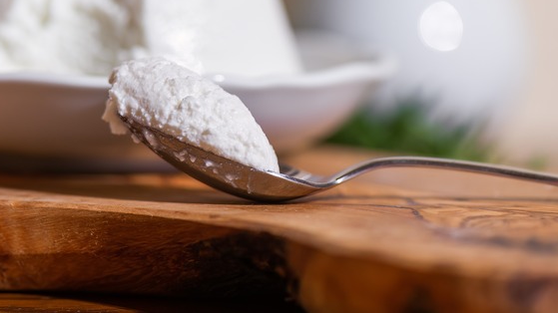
The overall length of the scoop of ricotta located at column 187, row 111 works out to 49 mm.
Comparing how far the scoop of ricotta located at column 187, row 111 and the white ricotta cheese located at column 117, row 21 are from the camera, the farther is the white ricotta cheese.
